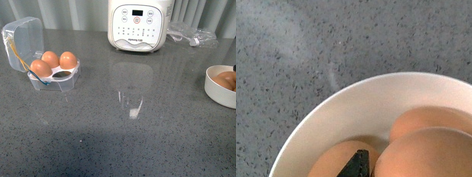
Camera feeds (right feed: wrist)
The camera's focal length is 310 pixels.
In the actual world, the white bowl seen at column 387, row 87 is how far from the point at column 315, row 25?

About 12.1 cm, straight-line.

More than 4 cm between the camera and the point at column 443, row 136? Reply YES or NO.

YES

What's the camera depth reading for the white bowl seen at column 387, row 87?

About 14.7 cm.

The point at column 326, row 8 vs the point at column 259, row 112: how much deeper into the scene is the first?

Roughly 4.7 cm farther from the camera.

